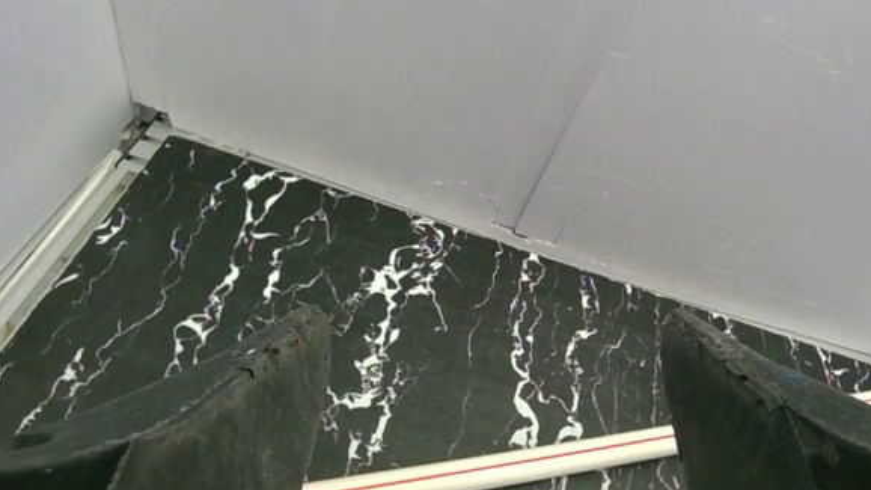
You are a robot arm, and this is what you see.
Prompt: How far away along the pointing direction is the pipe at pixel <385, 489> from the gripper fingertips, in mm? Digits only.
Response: 79

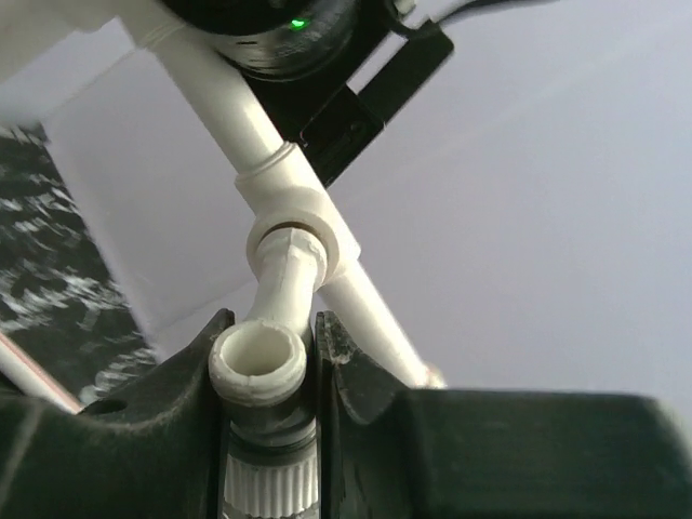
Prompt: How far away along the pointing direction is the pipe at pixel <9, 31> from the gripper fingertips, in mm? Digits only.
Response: 97

